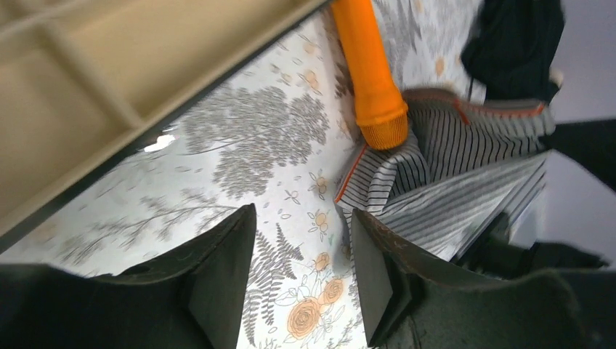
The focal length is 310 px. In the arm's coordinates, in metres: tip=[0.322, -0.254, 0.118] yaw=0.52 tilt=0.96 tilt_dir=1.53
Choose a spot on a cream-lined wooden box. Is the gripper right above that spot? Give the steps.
Cream-lined wooden box: at (107, 61)
Going straight down, the gripper lands at: (218, 189)
Error right in the picture ≈ -0.067 m
Error up in the picture ≈ 0.084 m
Picture right, in the arm's axes = (cos(yaw), sin(yaw)) = (cos(0.52), sin(0.52)) = (0.868, 0.497)
Picture up, in the arm's axes = (-sin(yaw), cos(yaw)) = (-0.497, 0.868)
Move = error right × picture right + error up × picture up = -0.067 × (0.868, 0.497) + 0.084 × (-0.497, 0.868) = (-0.100, 0.040) m
Target = tip + move = (0.322, -0.254) + (-0.100, 0.040) = (0.222, -0.214) m
Distance to move = √((-0.100)² + 0.040²) = 0.108 m
Lined up (within 0.02 m)? 0.108 ≥ 0.02, so no
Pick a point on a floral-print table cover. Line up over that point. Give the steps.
Floral-print table cover: at (261, 149)
Going straight down, the gripper lands at: (218, 189)
Error right in the picture ≈ 0.037 m
Error up in the picture ≈ 0.031 m
Picture right, in the arm's axes = (cos(yaw), sin(yaw)) = (cos(0.52), sin(0.52)) = (0.868, 0.497)
Picture up, in the arm's axes = (-sin(yaw), cos(yaw)) = (-0.497, 0.868)
Move = error right × picture right + error up × picture up = 0.037 × (0.868, 0.497) + 0.031 × (-0.497, 0.868) = (0.017, 0.045) m
Target = tip + move = (0.322, -0.254) + (0.017, 0.045) = (0.339, -0.209) m
Distance to move = √(0.017² + 0.045²) = 0.048 m
Lined up before moving (within 0.02 m)? 0.048 ≥ 0.02, so no
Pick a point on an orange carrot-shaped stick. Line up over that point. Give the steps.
Orange carrot-shaped stick: at (381, 108)
Going straight down, the gripper lands at: (218, 189)
Error right in the picture ≈ 0.135 m
Error up in the picture ≈ 0.067 m
Picture right, in the arm's axes = (cos(yaw), sin(yaw)) = (cos(0.52), sin(0.52)) = (0.868, 0.497)
Picture up, in the arm's axes = (-sin(yaw), cos(yaw)) = (-0.497, 0.868)
Move = error right × picture right + error up × picture up = 0.135 × (0.868, 0.497) + 0.067 × (-0.497, 0.868) = (0.084, 0.125) m
Target = tip + move = (0.322, -0.254) + (0.084, 0.125) = (0.406, -0.129) m
Distance to move = √(0.084² + 0.125²) = 0.151 m
Lined up before moving (within 0.02 m)? 0.151 ≥ 0.02, so no
